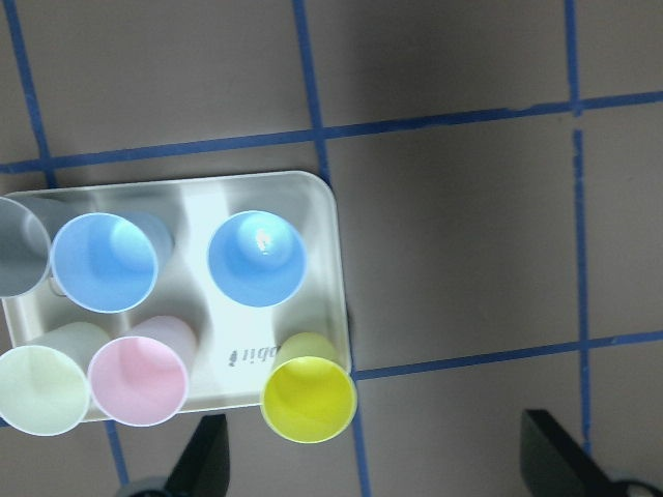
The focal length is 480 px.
Operator: Tell me the sideways distance I'd have to cover to line up with the cup located at (x=309, y=392). Tell me briefly.
Robot: 4 cm left, approximately.
Operator: How far does the hand need to go straight ahead to be even with the cup located at (x=309, y=392)? Tell me briefly.
Robot: About 26 cm along the axis.
